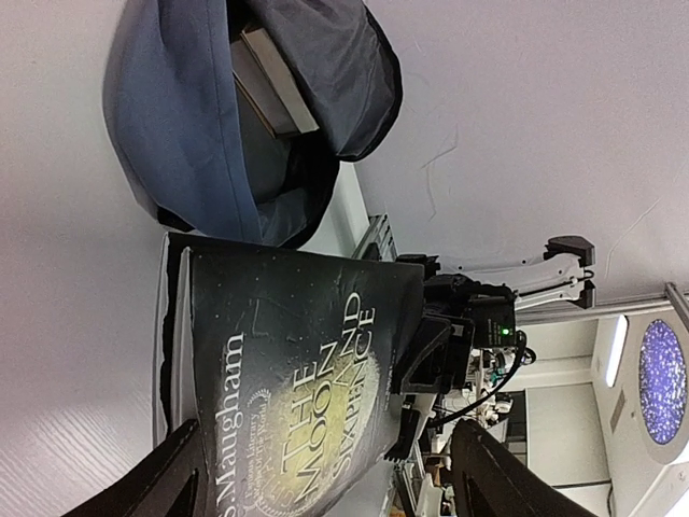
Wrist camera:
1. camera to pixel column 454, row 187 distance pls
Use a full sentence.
Measured from the camera, pixel column 454, row 187 is 74.6 centimetres away.
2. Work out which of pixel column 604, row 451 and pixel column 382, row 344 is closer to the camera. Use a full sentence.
Pixel column 604, row 451 and pixel column 382, row 344 differ in depth, and the closer of them is pixel column 382, row 344.
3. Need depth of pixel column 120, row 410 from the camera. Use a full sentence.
The distance from the camera to pixel column 120, row 410 comes out to 23.2 centimetres.
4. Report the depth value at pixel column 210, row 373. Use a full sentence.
The distance from the camera to pixel column 210, row 373 comes out to 9.5 centimetres.
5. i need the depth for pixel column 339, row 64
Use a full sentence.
The distance from the camera to pixel column 339, row 64 comes out to 39.5 centimetres.
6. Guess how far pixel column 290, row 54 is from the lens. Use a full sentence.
From where the picture was taken, pixel column 290, row 54 is about 34.1 centimetres away.
